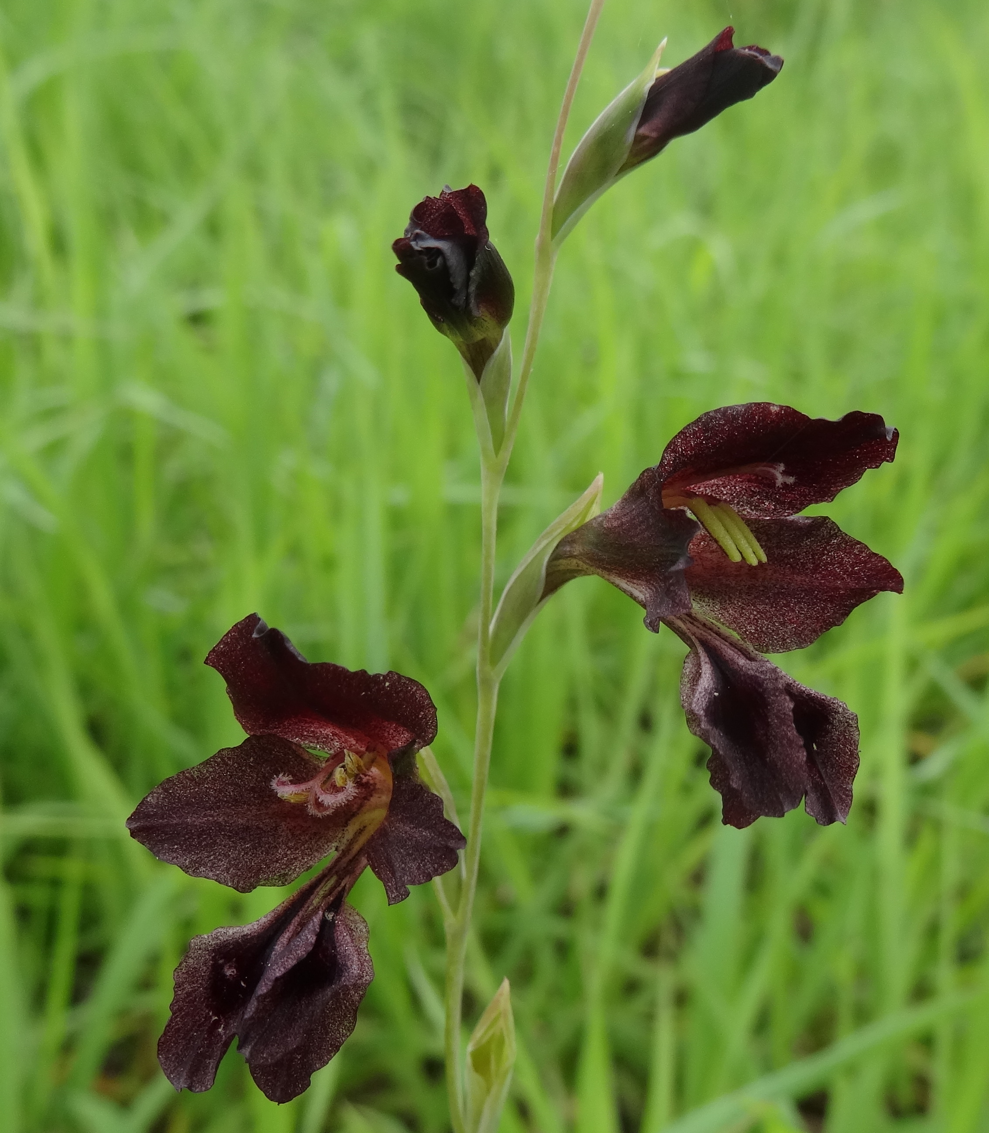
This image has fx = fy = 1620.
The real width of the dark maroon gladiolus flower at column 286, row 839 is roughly four centimetres.
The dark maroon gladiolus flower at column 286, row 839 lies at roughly eighteen centimetres from the camera.
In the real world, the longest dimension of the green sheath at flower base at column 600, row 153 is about three centimetres.
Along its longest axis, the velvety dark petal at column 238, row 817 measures three centimetres.
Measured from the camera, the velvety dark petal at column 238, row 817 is eighteen centimetres away.
